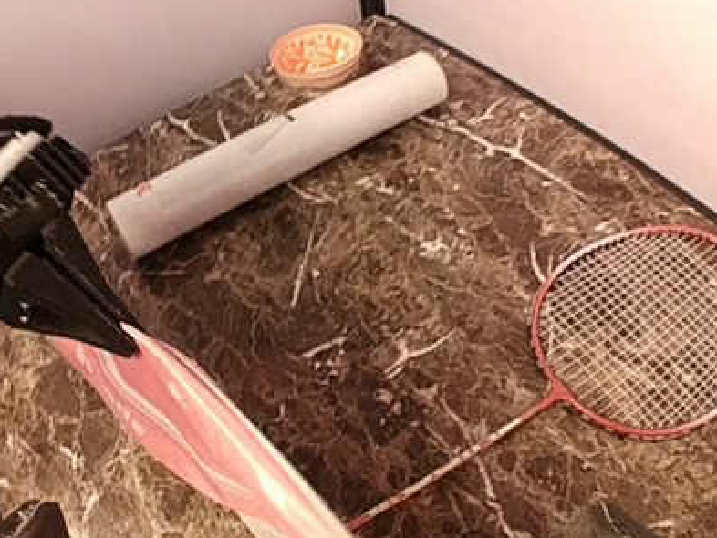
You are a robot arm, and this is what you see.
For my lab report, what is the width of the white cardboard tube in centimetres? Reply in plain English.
Maybe 6.0 centimetres.

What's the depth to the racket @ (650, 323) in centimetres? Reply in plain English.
48.3 centimetres, roughly.

